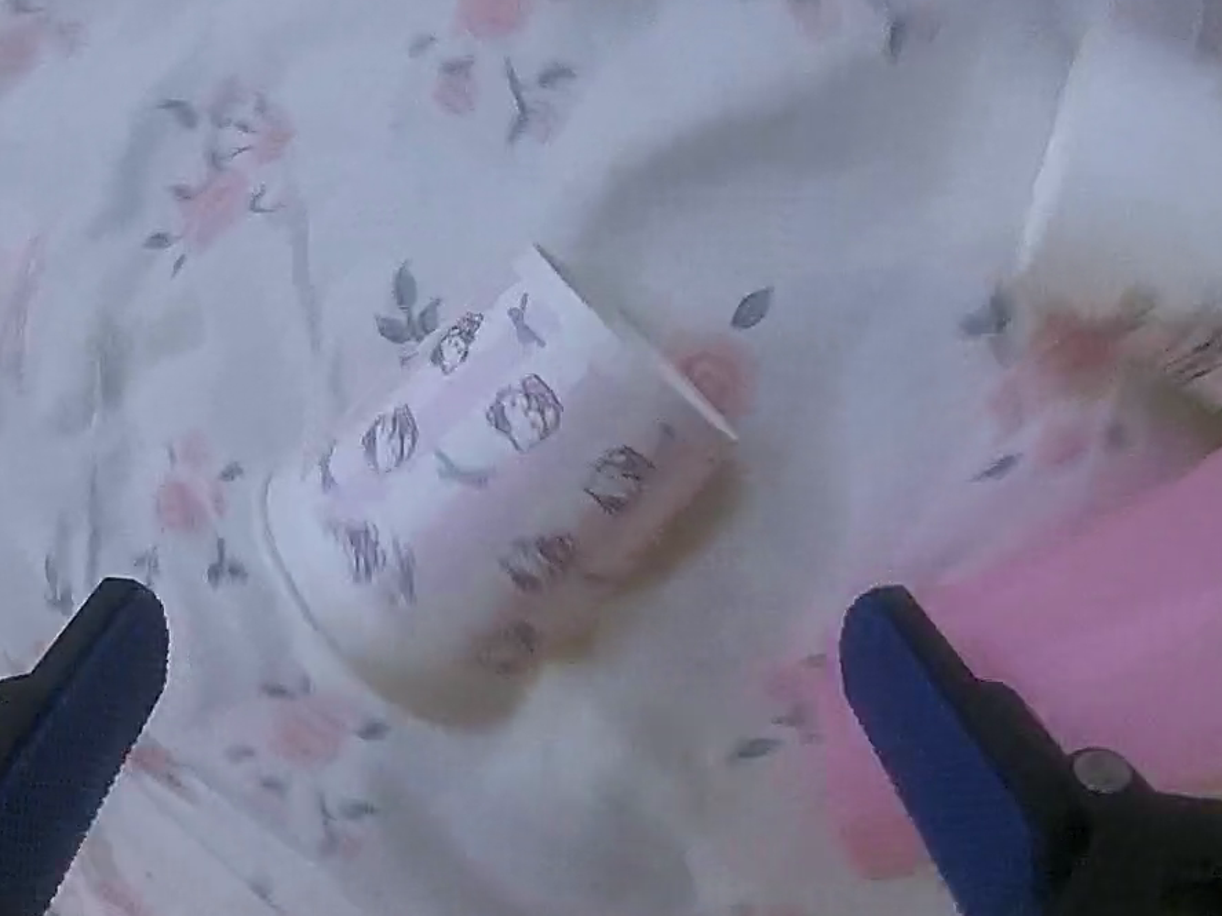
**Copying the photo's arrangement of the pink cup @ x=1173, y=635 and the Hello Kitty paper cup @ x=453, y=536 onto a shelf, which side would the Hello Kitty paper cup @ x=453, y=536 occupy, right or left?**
left

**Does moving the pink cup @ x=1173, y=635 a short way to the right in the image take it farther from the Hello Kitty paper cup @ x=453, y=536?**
yes

